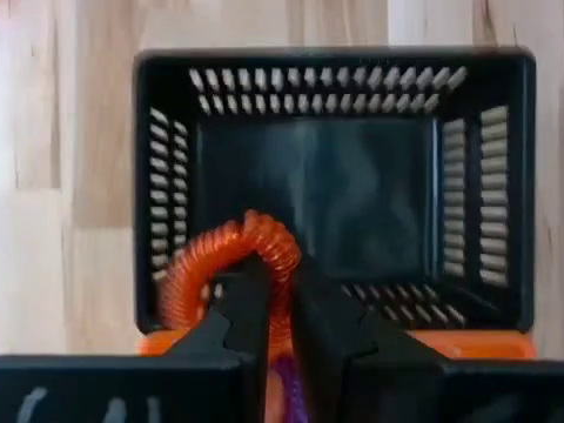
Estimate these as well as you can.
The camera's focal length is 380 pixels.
From the lens, the orange spring keychain at pixel (221,256) is about 112 mm away.
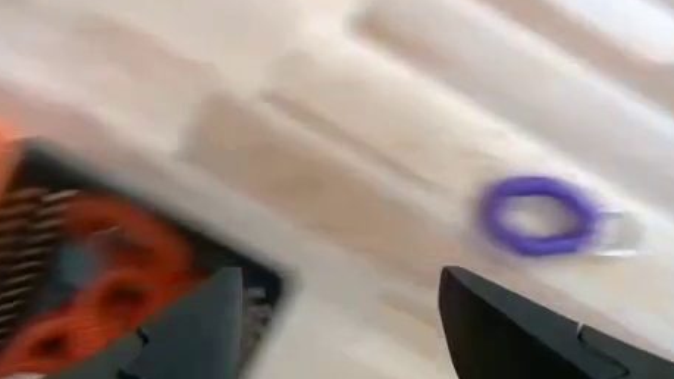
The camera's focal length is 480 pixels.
From the lens, the lone purple spring keychain at pixel (542,215) is about 238 mm away.
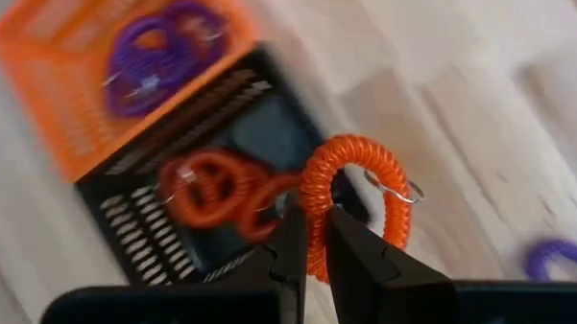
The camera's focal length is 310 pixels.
From the lens, the orange spring keychain at pixel (354,198) is about 168 mm away.
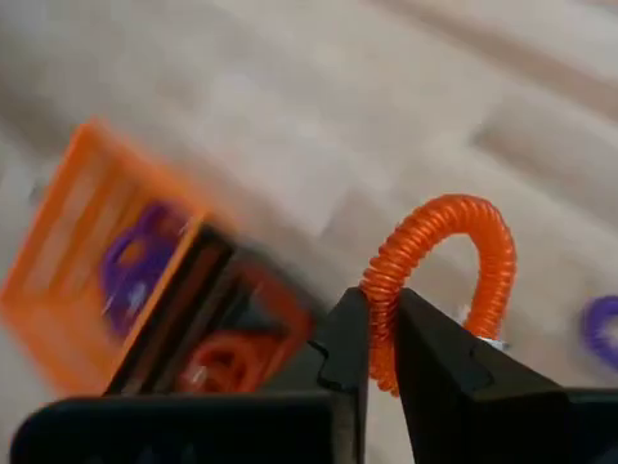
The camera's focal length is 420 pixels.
From the lens, the orange spring keychain at pixel (439,286) is about 220 mm away.
